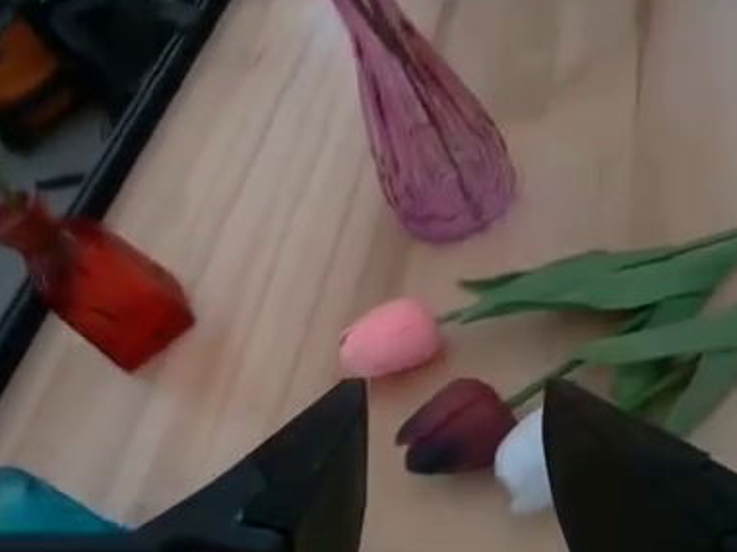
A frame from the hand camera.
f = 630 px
Operator: How far apart, point to point, are the point at [154, 289] and the point at [557, 90] (centimeters)?
Robot: About 26 cm
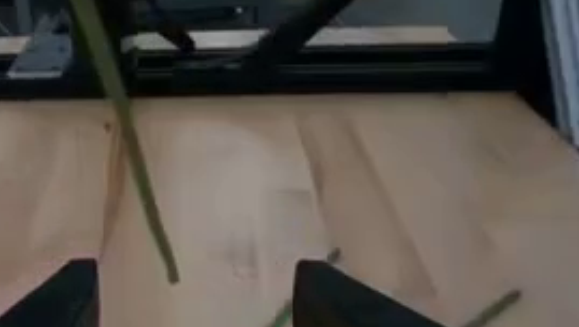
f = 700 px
Operator: How far apart, point to point, are the point at [259, 3] and the point at [293, 248] (centimeters)?
Robot: About 270 cm
